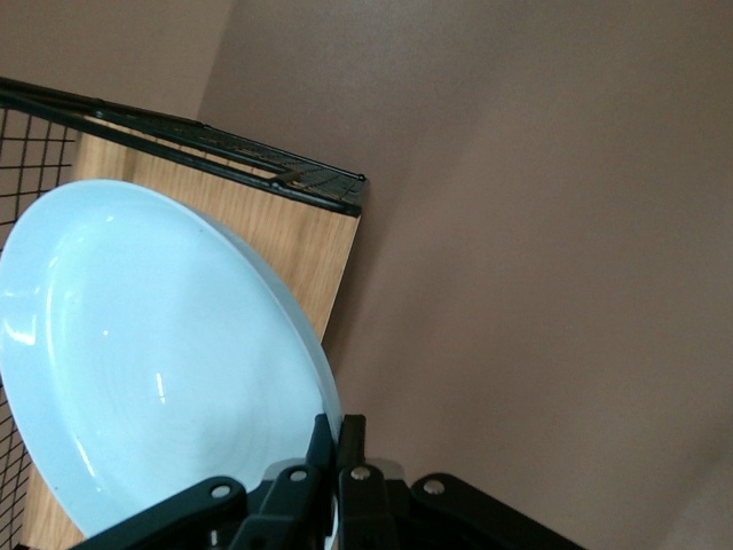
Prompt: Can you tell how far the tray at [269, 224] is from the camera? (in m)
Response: It's 0.23 m away.

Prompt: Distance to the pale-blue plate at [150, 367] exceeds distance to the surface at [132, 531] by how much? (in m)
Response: Close to 0.09 m.

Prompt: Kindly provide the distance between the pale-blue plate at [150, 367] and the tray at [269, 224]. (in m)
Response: My estimate is 0.09 m.

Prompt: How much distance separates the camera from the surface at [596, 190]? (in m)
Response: 0.39 m, roughly.

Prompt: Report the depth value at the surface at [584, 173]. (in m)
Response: 0.38 m, roughly.

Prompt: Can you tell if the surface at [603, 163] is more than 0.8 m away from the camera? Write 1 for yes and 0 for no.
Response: 0

